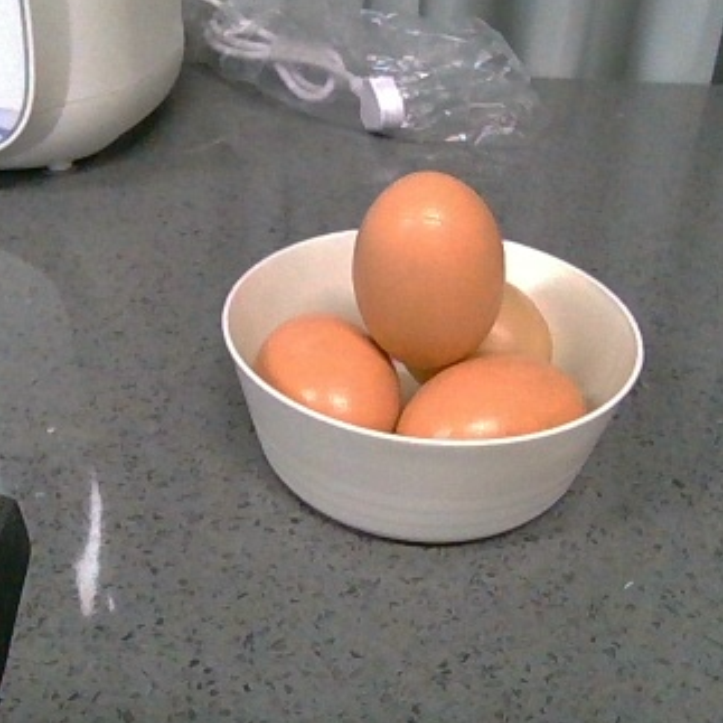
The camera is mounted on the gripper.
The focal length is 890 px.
Input: lateral offset of the egg at pixel 428,258 from the gripper fingers, in centimeters?
Output: That's 2.5 cm to the right.
Input: lateral offset of the white bowl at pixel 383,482 from the gripper fingers, in centimeters?
Output: That's 1.3 cm to the right.
Input: how far do I still have to push forward to be even with the egg at pixel 428,258
In centimeters, please.
Output: 13.5 cm along the approach axis.
